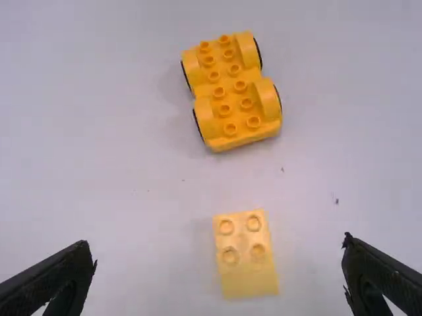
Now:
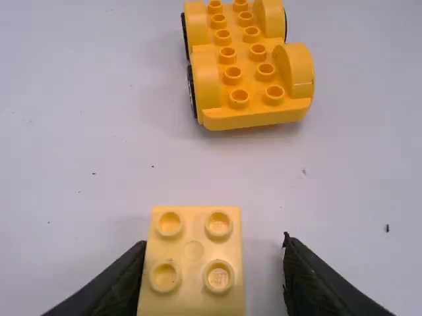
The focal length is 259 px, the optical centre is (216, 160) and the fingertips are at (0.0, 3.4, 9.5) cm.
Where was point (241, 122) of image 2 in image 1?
[234, 144]
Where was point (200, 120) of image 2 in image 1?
[206, 144]
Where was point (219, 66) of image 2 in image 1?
[214, 105]
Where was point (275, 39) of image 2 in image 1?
[252, 69]
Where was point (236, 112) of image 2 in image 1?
[229, 139]
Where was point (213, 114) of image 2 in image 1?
[214, 143]
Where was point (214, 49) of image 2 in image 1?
[209, 91]
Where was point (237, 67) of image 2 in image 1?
[226, 104]
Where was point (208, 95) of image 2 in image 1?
[209, 131]
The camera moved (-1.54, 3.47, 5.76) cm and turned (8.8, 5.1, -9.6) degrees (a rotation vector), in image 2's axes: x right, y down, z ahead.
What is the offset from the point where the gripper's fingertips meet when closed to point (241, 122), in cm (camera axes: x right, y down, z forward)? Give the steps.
Same point in image 1: (234, 144)
Lens distortion: small
Corrected for the turn = (234, 144) rotated by (-8.8, -5.1, 9.6) degrees = (210, 185)
Disparity in y = 185 − 122 = 63 px
Pixels from centre = 185 − 160 = 25 px
Depth = (focal length × move down − pixels from centre × move ahead) / disparity = (259 × 3.47 − 25 × 5.76) / 63 = (898.73 − 144) / 63 = 754.73 / 63 = 12.0 cm
Right of the camera = (x − centre x) × depth / focal length = (241 − 216) × 12.0 / 259 = 1.2 cm
Down from the camera = (y − centre y) × depth / focal length = (122 − 160) × 12.0 / 259 = -1.8 cm
Offset = (right, down, depth) − fingertips = (1.2, -1.8, 12.0) − (0.0, 3.4, 9.5) = (1.2, -5.2, 2.5) cm
Between the fingers? no
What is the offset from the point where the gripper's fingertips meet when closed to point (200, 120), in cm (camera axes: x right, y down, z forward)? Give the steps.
Same point in image 1: (206, 144)
Lens distortion: small
Corrected for the turn = (206, 144) rotated by (-8.8, -5.1, 9.6) degrees = (182, 180)
Disparity in y = 180 − 120 = 60 px
Pixels from centre = 180 − 160 = 20 px
Depth = (focal length × move down − pixels from centre × move ahead) / disparity = (259 × 3.47 − 20 × 5.76) / 60 = (898.73 − 115.2) / 60 = 783.53 / 60 = 13.1 cm
Right of the camera = (x − centre x) × depth / focal length = (200 − 216) × 13.1 / 259 = -0.8 cm
Down from the camera = (y − centre y) × depth / focal length = (120 − 160) × 13.1 / 259 = -2.0 cm
Offset = (right, down, depth) − fingertips = (-0.8, -2.0, 13.1) − (0.0, 3.4, 9.5) = (-0.8, -5.4, 3.6) cm
Between the fingers? no
